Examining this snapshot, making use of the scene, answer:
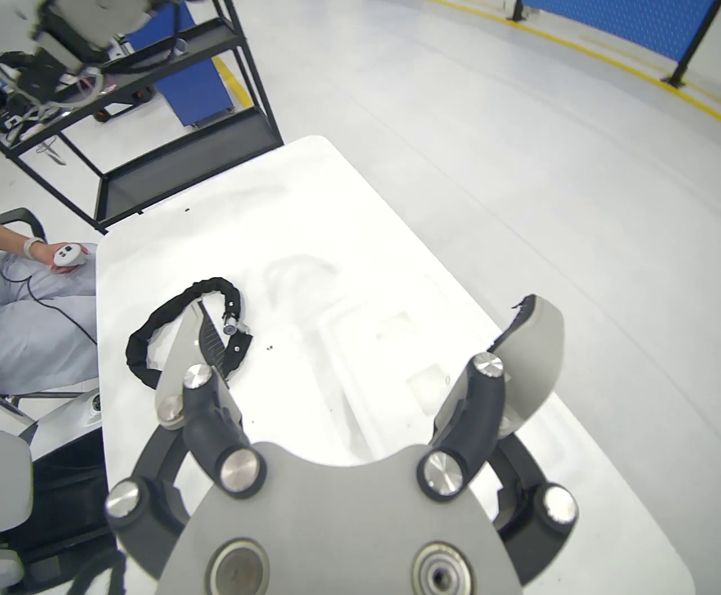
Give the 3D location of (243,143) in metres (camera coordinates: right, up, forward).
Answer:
(-0.423, 0.554, 1.017)

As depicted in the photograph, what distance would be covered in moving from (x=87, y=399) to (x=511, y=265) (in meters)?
1.425

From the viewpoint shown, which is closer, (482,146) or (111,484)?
(111,484)

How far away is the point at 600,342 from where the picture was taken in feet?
2.842

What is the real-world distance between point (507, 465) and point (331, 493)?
0.059 metres

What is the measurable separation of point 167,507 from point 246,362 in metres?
0.366

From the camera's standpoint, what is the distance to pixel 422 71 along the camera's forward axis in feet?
5.902

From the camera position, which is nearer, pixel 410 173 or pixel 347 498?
pixel 347 498

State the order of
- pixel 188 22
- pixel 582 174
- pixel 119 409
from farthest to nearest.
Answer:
1. pixel 188 22
2. pixel 582 174
3. pixel 119 409

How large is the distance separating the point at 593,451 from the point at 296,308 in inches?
17.03

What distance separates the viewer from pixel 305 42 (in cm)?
228.1

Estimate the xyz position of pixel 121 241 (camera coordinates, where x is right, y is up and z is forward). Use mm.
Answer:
(-512, 103, 574)

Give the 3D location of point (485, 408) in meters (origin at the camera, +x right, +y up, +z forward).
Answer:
(0.036, -0.033, 0.071)

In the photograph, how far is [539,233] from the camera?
108.6 centimetres

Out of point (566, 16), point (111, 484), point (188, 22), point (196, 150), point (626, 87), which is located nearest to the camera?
point (111, 484)

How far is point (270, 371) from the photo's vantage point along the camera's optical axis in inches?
15.69

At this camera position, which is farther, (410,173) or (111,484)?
(410,173)

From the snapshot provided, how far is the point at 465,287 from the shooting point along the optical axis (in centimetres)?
102.1

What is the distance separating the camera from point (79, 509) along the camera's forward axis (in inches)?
22.61

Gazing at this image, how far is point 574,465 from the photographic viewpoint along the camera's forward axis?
0.287 meters

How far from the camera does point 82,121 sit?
7.902ft

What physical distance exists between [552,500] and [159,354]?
0.529 meters

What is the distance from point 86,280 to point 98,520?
58.6 cm
